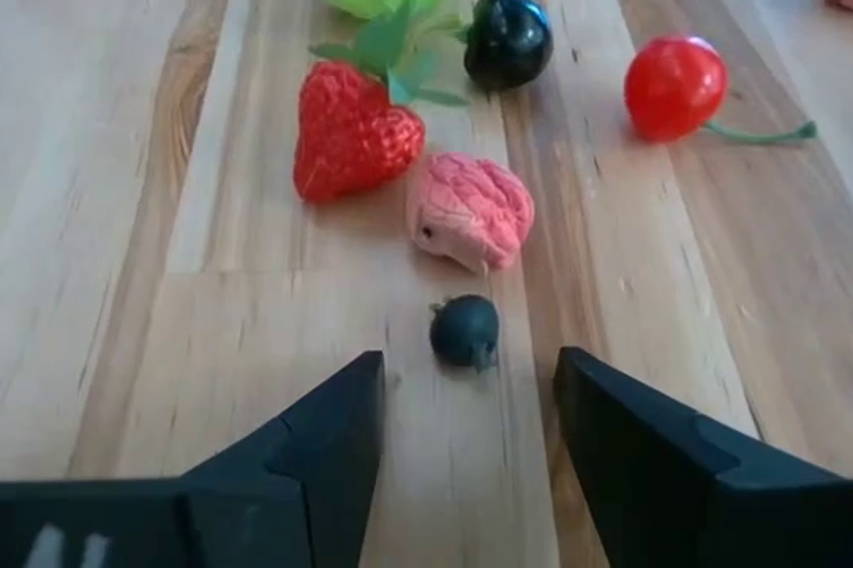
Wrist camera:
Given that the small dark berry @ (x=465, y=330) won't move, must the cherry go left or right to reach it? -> left
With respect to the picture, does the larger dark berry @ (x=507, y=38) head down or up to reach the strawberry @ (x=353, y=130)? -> down
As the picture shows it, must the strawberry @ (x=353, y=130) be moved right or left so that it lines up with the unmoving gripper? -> right
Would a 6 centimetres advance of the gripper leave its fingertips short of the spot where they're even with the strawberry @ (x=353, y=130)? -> Nope.
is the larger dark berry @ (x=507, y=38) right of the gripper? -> Yep.
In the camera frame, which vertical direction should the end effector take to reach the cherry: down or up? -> up
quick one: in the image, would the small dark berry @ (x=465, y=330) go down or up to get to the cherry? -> up
